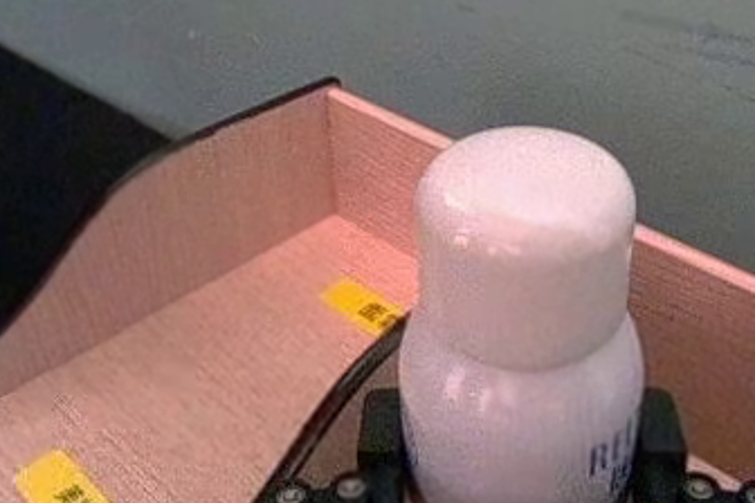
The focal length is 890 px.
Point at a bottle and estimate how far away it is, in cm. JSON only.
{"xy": [520, 355], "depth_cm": 12.9}
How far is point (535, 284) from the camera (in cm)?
12.2
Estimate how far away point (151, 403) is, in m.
0.260
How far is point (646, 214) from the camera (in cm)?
35.3
